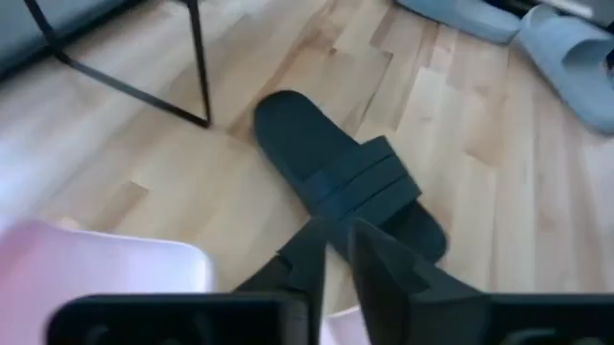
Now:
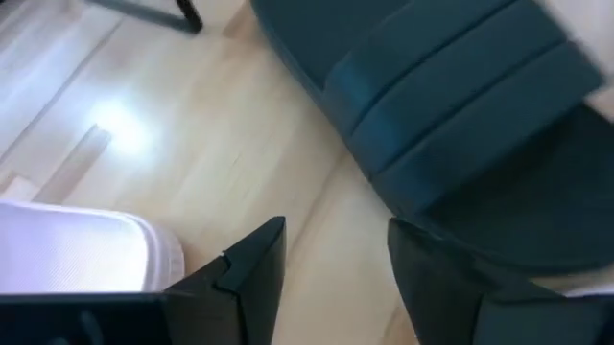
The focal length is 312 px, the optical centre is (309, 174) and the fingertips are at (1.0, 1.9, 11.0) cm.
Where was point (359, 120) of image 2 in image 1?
[322, 200]
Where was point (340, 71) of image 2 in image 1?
[316, 177]
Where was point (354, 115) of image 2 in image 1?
[320, 198]
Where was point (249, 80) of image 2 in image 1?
[246, 166]
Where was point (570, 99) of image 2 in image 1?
[410, 198]
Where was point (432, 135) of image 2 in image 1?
[358, 206]
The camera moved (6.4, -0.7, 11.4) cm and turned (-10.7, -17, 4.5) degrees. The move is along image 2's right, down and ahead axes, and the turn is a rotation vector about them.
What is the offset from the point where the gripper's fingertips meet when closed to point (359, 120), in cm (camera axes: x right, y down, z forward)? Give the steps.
Match in image 1: (322, 200)
Lens distortion: small
Corrected for the turn = (322, 200) rotated by (10.7, 17, -4.5) degrees = (419, 136)
Parallax in x = 419 - 359 = 60 px
Pixels from centre = 419 - 309 = 110 px
Depth = (focal length * move right - pixels from centre * move ahead) / parallax = (312 * 6.4 - 110 * 11.4) / 60 = (1996.8 - 1254) / 60 = 742.8 / 60 = 12.4 cm
Right of the camera = (x - centre x) * depth / focal length = (359 - 309) * 12.4 / 312 = 2.0 cm
Down from the camera = (y - centre y) * depth / focal length = (120 - 174) * 12.4 / 312 = -2.1 cm
From the fingertips = (right, down, depth) - fingertips = (2.0, -2.1, 12.4) - (1.0, 1.9, 11.0) = (1.0, -4.0, 1.4) cm
Would the fingertips close on that exact spot? no
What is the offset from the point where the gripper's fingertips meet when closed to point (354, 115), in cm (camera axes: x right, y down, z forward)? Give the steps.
Match in image 1: (320, 198)
Lens distortion: small
Corrected for the turn = (320, 198) rotated by (10.7, 17, -4.5) degrees = (417, 134)
Parallax in x = 417 - 354 = 63 px
Pixels from centre = 417 - 309 = 108 px
Depth = (focal length * move right - pixels from centre * move ahead) / parallax = (312 * 6.4 - 108 * 11.4) / 63 = (1996.8 - 1231.2) / 63 = 765.6 / 63 = 12.2 cm
Right of the camera = (x - centre x) * depth / focal length = (354 - 309) * 12.2 / 312 = 1.8 cm
Down from the camera = (y - centre y) * depth / focal length = (115 - 174) * 12.2 / 312 = -2.3 cm
From the fingertips = (right, down, depth) - fingertips = (1.8, -2.3, 12.2) - (1.0, 1.9, 11.0) = (0.8, -4.2, 1.2) cm
Would the fingertips close on that exact spot? no
